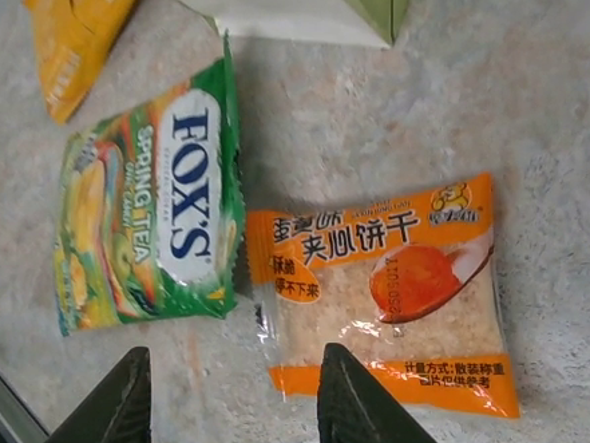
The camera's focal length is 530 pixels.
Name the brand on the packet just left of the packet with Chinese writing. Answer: FOX'S
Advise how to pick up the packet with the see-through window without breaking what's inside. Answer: Grip it gently by its sealed edge
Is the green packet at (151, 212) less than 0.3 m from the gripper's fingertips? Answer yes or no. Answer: Yes.
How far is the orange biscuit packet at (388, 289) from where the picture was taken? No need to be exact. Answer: 0.18 m.
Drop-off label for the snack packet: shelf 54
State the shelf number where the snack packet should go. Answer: The snack packet should go on shelf 54.
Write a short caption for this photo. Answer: Wrapped snacks on a mottled surface
